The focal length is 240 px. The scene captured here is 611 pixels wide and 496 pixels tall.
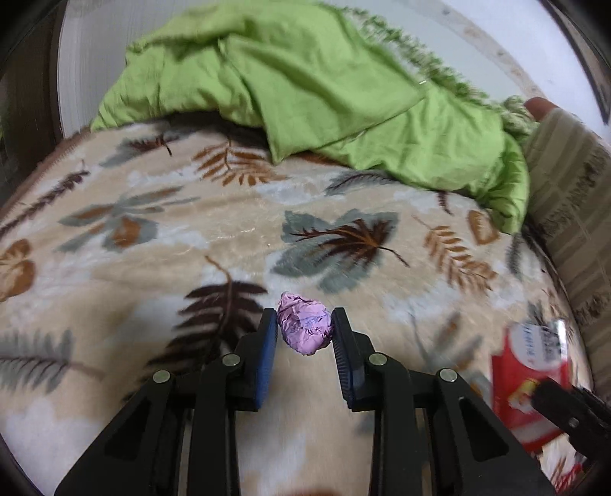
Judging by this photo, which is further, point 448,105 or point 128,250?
point 448,105

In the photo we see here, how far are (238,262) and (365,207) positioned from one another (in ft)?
0.622

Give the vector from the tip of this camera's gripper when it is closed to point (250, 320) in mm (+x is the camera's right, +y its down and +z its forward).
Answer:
(-40, 14, 34)

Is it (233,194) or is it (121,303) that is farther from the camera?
(233,194)

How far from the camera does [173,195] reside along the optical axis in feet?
0.763

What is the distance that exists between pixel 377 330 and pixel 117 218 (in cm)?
28.0

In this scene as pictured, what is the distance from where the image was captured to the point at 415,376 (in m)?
0.071

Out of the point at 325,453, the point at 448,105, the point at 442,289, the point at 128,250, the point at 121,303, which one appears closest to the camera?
the point at 325,453

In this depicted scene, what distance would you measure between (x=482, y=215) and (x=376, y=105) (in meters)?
0.351

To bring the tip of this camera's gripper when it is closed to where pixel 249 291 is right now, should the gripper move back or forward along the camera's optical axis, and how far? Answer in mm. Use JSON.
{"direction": "forward", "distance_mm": 49}

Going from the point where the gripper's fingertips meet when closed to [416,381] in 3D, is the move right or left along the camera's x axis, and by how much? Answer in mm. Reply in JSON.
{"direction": "right", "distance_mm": 40}

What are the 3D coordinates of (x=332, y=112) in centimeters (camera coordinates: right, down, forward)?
(4.3, -21.8, 31.2)

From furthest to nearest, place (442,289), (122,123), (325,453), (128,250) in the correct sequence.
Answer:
(122,123) → (442,289) → (128,250) → (325,453)

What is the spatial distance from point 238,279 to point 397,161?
1.224 feet

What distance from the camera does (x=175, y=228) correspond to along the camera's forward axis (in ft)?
0.660

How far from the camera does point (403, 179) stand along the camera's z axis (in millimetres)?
405

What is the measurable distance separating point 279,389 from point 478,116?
66.0 cm

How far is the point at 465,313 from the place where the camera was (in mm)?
218

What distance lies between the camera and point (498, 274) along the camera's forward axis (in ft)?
0.932

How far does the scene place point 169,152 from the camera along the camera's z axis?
0.286 m

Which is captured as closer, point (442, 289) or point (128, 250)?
point (128, 250)

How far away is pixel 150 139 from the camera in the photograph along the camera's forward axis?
299mm

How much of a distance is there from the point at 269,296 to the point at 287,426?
100 mm

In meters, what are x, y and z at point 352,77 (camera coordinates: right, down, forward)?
(0.079, -0.293, 0.302)

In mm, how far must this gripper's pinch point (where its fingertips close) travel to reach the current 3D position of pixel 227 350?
62

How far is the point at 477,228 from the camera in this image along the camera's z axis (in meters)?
0.371

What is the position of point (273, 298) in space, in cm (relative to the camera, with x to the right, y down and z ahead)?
(-2.4, 3.5, 18.1)
